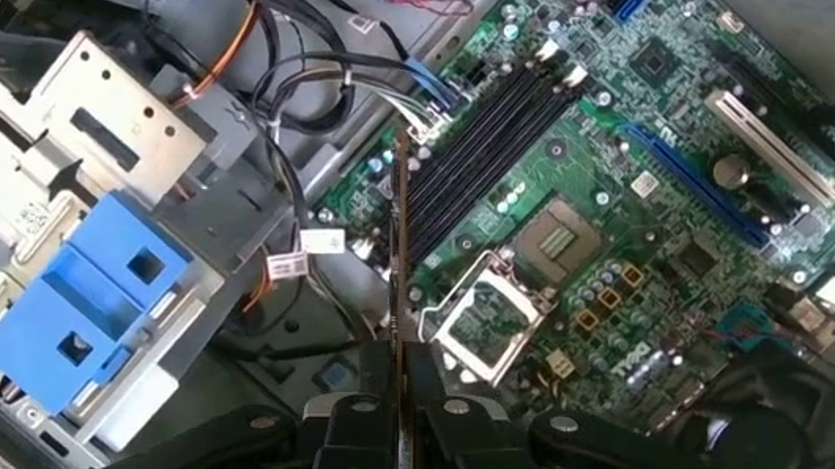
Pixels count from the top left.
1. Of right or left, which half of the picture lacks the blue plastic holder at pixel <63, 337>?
Right.
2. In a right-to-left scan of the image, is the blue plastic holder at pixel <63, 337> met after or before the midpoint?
After.
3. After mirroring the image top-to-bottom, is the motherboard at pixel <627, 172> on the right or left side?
Right.
